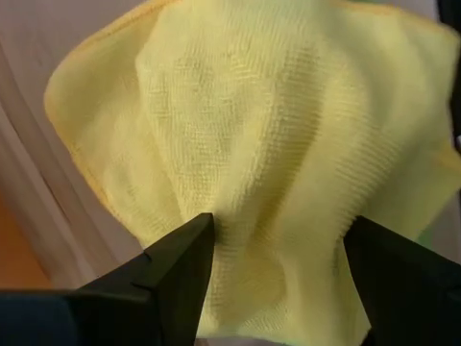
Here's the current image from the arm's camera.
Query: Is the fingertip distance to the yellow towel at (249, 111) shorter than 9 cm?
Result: yes
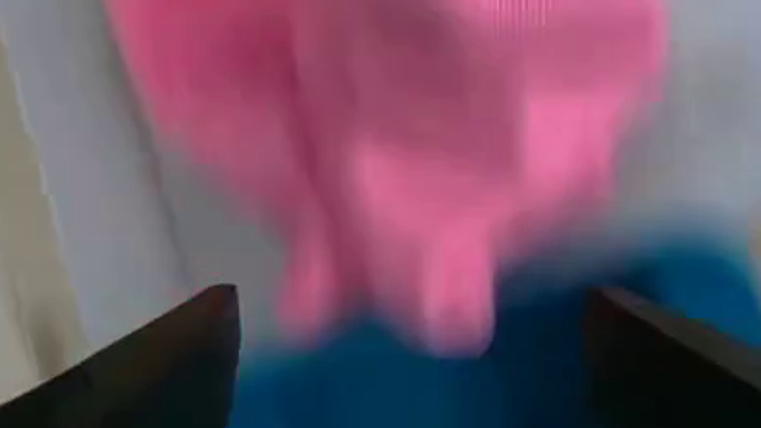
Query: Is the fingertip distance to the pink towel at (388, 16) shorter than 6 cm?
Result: no
